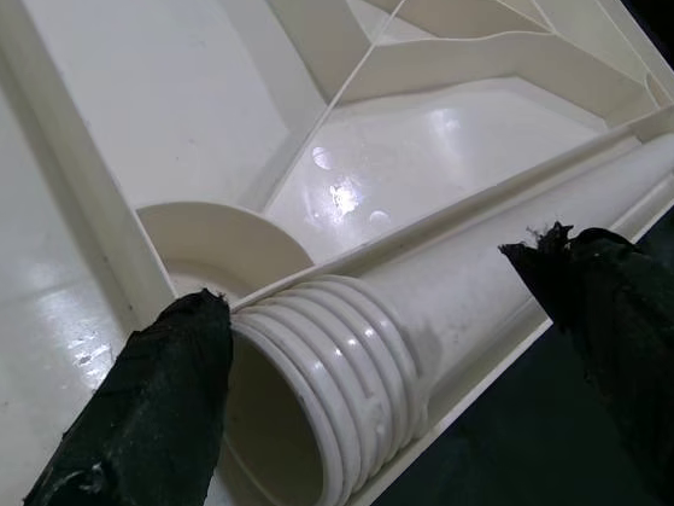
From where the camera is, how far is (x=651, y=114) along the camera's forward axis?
30.7 cm

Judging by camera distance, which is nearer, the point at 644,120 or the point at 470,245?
the point at 470,245

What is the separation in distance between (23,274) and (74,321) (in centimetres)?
1.7

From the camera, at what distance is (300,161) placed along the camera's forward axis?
173 mm

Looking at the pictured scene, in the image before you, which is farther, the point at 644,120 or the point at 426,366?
the point at 644,120

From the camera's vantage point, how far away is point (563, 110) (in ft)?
0.984

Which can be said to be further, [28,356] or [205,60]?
[205,60]

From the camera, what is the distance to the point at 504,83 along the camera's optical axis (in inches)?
10.75

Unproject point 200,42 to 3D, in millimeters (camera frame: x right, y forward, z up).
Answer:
(-49, 176, 76)

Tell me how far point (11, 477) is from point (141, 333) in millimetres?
54

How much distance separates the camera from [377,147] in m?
0.193

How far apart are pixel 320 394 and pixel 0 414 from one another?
0.230 feet

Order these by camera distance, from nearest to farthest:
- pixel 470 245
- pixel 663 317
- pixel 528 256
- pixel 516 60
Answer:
pixel 663 317 < pixel 528 256 < pixel 470 245 < pixel 516 60

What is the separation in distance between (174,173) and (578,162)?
190mm

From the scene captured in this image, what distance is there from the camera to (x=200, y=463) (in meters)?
0.079

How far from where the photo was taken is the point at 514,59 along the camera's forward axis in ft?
0.866

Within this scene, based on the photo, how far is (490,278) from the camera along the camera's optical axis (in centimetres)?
14.7

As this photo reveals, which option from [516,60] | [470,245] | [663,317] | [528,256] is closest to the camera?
[663,317]

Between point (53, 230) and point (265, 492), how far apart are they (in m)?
0.085

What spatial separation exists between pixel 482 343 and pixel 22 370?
0.384ft

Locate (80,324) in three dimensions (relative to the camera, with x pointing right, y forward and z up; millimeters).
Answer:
(-64, 123, -18)

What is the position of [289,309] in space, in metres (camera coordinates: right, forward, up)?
(-0.010, 0.105, -0.012)

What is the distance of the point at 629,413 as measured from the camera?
0.073 metres
